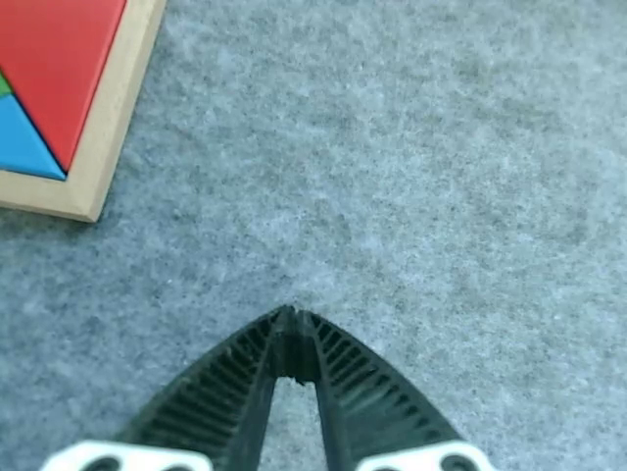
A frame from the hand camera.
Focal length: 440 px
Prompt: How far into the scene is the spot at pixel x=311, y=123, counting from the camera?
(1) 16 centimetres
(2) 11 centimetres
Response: (1) 16 centimetres

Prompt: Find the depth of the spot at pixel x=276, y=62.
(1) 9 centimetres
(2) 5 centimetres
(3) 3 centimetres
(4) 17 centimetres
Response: (4) 17 centimetres

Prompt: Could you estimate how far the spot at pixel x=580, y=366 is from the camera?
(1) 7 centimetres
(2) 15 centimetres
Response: (2) 15 centimetres

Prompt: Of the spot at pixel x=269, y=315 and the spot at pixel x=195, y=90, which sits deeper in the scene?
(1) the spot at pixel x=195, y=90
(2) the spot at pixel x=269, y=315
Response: (1) the spot at pixel x=195, y=90

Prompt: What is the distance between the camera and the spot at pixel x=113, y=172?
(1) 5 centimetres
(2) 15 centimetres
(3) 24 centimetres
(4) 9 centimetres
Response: (2) 15 centimetres

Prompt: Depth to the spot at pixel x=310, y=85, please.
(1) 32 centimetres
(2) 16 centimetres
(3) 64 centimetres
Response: (2) 16 centimetres

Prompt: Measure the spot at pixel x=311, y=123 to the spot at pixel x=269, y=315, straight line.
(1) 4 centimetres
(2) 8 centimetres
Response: (2) 8 centimetres

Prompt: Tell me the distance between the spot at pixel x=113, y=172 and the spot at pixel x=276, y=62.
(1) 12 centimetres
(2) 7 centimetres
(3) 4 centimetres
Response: (2) 7 centimetres

